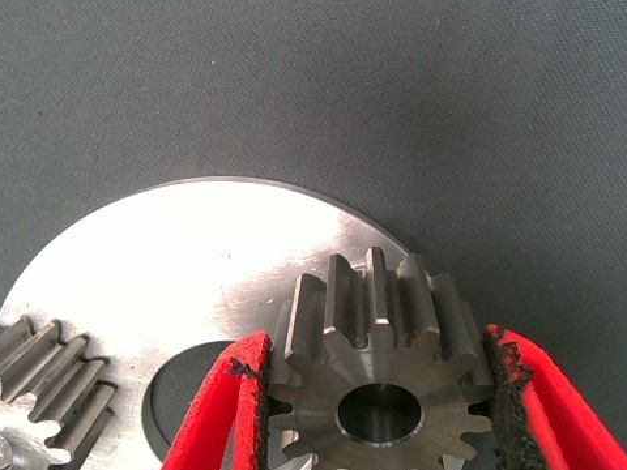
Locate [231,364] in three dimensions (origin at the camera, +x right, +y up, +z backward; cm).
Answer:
(-1.3, -2.1, -8.3)

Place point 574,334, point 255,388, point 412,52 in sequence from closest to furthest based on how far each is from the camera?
point 255,388 < point 412,52 < point 574,334

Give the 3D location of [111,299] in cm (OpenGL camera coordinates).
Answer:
(-5.3, -1.7, -13.5)

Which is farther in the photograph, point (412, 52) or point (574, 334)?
point (574, 334)

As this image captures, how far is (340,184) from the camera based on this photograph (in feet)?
0.436

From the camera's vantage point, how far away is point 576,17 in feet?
0.400

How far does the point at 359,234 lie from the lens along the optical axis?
0.128 metres

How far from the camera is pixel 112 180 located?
132mm

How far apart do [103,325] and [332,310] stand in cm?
8.0

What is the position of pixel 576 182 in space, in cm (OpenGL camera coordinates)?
(7.3, 1.5, -13.4)

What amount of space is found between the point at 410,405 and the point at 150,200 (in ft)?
0.263

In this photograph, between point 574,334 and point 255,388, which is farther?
point 574,334

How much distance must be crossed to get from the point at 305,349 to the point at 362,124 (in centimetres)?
6.7

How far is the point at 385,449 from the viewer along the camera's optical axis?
0.095 metres

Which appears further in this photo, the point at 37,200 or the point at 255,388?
the point at 37,200

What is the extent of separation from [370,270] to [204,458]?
0.042 meters

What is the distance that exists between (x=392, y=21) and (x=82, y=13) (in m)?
0.076

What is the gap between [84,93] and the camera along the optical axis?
0.126m

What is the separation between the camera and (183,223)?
13.0cm

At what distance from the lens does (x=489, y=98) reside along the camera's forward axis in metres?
0.127

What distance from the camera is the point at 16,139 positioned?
0.425ft

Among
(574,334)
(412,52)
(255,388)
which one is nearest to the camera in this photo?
(255,388)

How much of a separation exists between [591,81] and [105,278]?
13.8 centimetres
